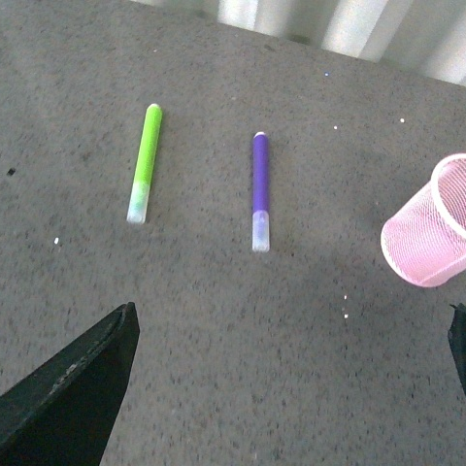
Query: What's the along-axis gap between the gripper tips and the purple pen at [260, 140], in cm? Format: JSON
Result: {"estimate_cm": 31.9}
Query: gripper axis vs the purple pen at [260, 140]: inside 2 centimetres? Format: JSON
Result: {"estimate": false}
